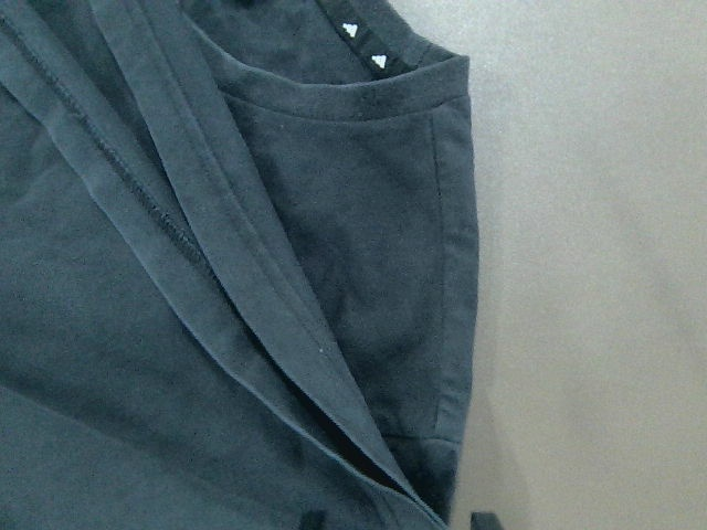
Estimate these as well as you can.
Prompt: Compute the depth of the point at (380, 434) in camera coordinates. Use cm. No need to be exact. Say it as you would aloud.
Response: eighteen centimetres

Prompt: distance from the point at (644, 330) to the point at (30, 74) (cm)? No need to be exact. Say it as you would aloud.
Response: twenty-nine centimetres

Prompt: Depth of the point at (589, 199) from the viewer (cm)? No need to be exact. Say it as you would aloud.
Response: twenty centimetres

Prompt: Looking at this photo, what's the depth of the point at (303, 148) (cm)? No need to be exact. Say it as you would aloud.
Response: twenty-one centimetres

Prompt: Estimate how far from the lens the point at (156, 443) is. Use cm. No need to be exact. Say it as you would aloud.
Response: nineteen centimetres

